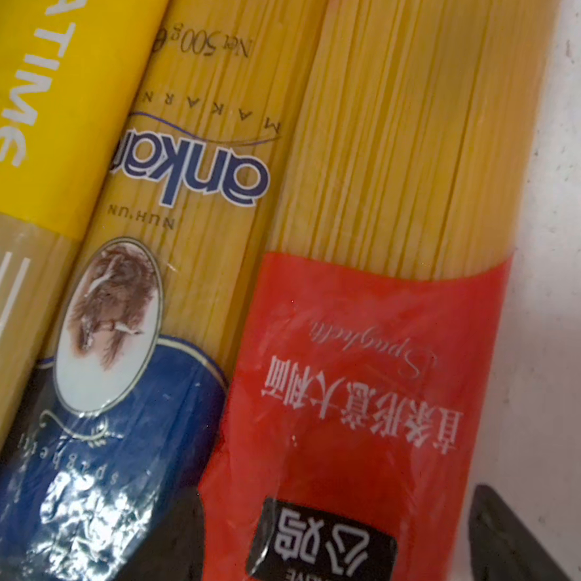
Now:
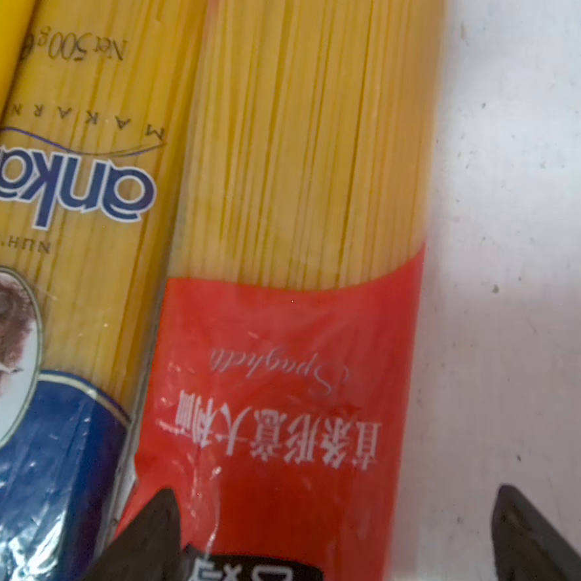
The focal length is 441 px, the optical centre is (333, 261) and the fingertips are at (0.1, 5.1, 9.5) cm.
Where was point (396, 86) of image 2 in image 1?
[508, 98]
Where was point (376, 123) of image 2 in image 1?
[487, 131]
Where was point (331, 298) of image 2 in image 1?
[424, 289]
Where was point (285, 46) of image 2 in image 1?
[405, 53]
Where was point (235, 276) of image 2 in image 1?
[335, 258]
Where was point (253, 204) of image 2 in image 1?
[356, 194]
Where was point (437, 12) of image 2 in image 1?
[546, 30]
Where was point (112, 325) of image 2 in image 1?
[224, 299]
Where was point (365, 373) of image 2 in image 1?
[452, 364]
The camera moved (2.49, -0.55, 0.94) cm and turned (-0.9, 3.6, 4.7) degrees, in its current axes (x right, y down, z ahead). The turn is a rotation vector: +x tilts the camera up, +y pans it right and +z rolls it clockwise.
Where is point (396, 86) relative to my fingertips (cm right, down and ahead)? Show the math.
In image 1: (508, 98)
Lens distortion: small
With the camera's turn undone = (508, 98) rotated by (0.9, -3.6, -4.7) degrees = (464, 81)
Shift in x = 464 - 396 = 68 px
Pixels from centre = 464 - 333 = 131 px
Depth = (focal length * move right - pixels from centre * move ahead) / shift = (441 * 2.49 - 131 * 0.94) / 68 = (1098.09 - 123.14) / 68 = 974.95 / 68 = 14.3 cm
Right of the camera ≈ 2.1 cm
Down from the camera ≈ -5.3 cm
From the fingertips = (right, down, depth) - fingertips = (2.1, -5.3, 14.3) - (0.1, 5.1, 9.5) = (2.0, -10.4, 4.8) cm
Between the fingers? no
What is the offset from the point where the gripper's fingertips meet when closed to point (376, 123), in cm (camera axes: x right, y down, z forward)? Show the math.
In image 1: (487, 131)
Lens distortion: small
With the camera's turn undone = (487, 131) rotated by (0.9, -3.6, -4.7) degrees = (446, 115)
Shift in x = 446 - 376 = 70 px
Pixels from centre = 446 - 333 = 113 px
Depth = (focal length * move right - pixels from centre * move ahead) / shift = (441 * 2.49 - 113 * 0.94) / 70 = (1098.09 - 106.22) / 70 = 991.87 / 70 = 14.2 cm
Right of the camera ≈ 1.4 cm
Down from the camera ≈ -4.2 cm
From the fingertips = (right, down, depth) - fingertips = (1.4, -4.2, 14.2) - (0.1, 5.1, 9.5) = (1.3, -9.3, 4.7) cm
Between the fingers? no
